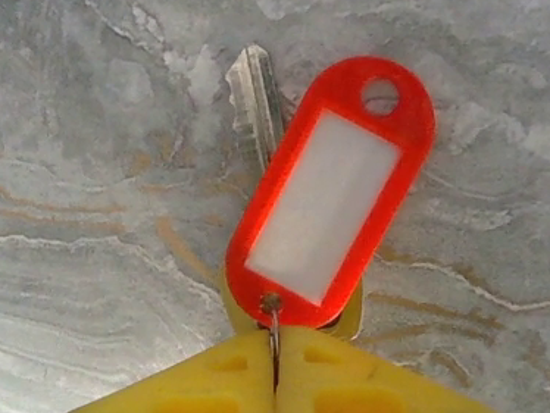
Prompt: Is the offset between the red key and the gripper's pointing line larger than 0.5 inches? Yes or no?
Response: yes

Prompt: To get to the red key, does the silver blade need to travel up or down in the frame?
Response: down

